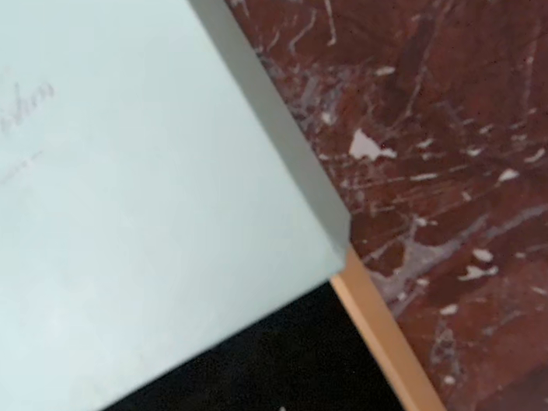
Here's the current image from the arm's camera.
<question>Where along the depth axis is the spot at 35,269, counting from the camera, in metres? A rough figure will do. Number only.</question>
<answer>0.09</answer>
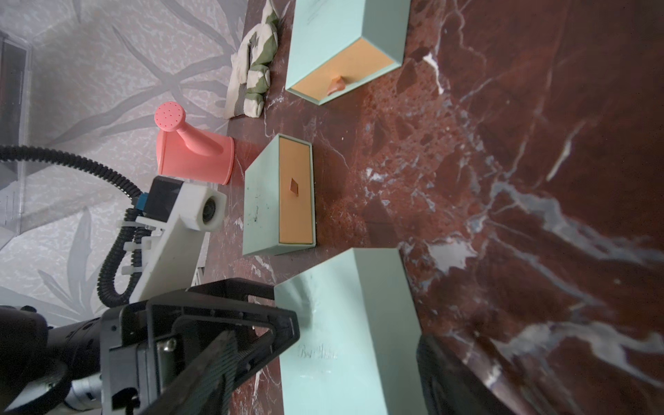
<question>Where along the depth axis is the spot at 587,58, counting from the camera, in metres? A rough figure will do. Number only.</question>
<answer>0.08</answer>
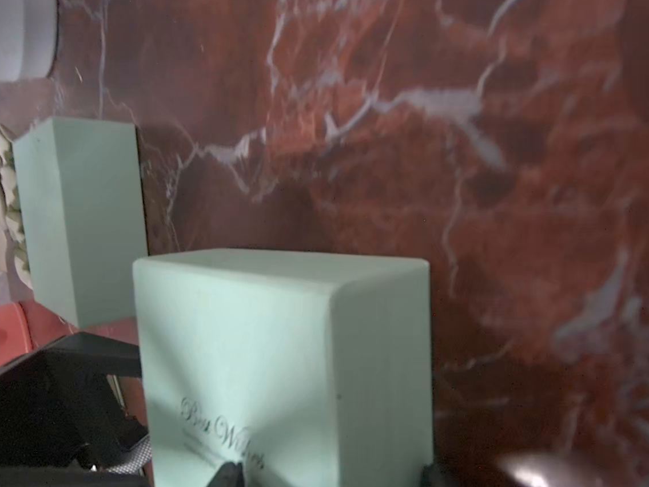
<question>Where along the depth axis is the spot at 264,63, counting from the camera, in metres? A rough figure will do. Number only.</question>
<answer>0.13</answer>
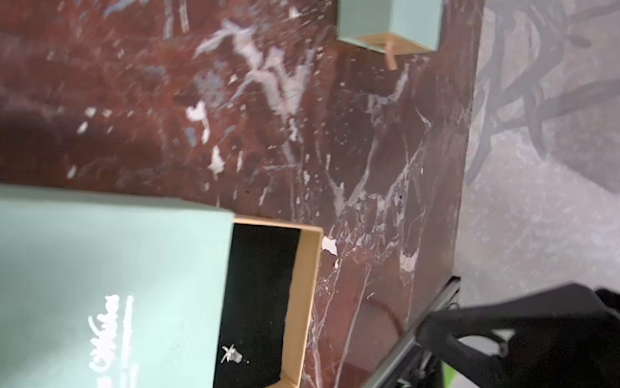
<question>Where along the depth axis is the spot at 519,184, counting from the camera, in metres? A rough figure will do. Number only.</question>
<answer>0.66</answer>
